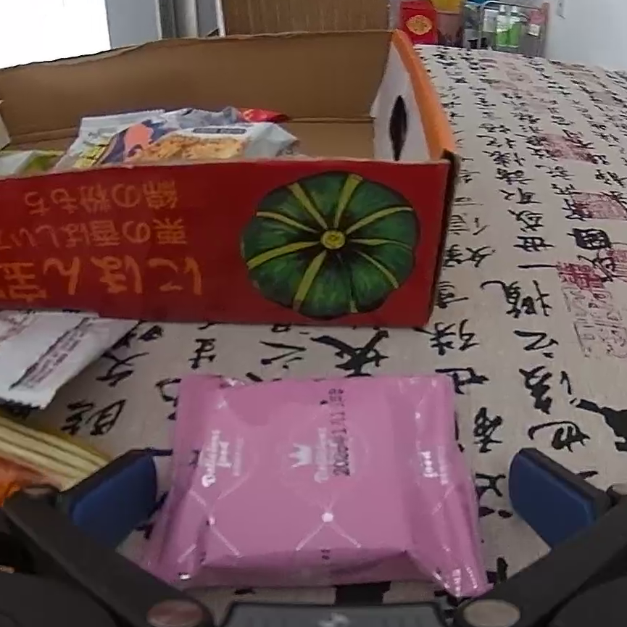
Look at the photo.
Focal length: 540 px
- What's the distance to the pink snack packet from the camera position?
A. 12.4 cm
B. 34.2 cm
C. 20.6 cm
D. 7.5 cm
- A
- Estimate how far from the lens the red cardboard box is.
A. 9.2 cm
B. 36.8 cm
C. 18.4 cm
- C
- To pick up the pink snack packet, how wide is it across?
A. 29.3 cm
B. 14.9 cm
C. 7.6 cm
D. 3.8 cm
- C
